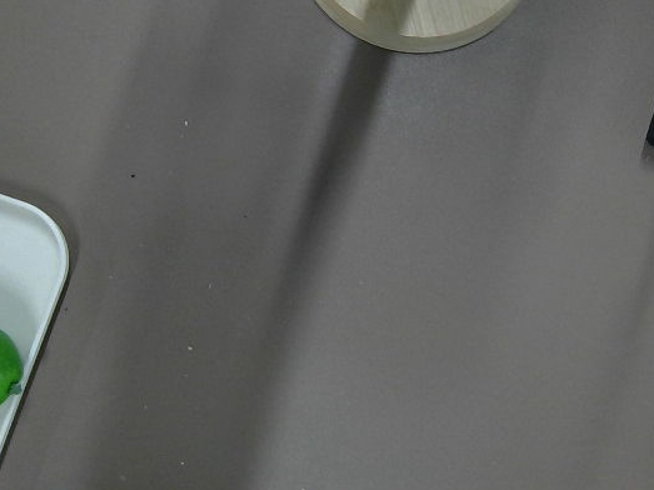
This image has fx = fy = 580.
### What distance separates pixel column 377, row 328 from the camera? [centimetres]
Pixel column 377, row 328 is at a depth of 33.5 cm.

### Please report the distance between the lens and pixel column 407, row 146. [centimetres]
By my estimate, pixel column 407, row 146 is 34.1 cm from the camera.

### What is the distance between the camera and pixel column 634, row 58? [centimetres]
Pixel column 634, row 58 is at a depth of 34.5 cm.

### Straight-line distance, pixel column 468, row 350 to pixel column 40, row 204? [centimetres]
Straight-line distance, pixel column 468, row 350 to pixel column 40, row 204: 26.2 cm.

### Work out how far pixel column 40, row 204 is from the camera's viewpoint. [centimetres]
Measured from the camera, pixel column 40, row 204 is 33.6 cm away.

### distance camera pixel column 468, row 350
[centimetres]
The distance between the camera and pixel column 468, row 350 comes out to 33.5 cm.

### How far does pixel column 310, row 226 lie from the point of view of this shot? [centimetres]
From the viewpoint of this photo, pixel column 310, row 226 is 33.8 cm away.

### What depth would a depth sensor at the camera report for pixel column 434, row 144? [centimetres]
Pixel column 434, row 144 lies at roughly 34.1 cm from the camera.

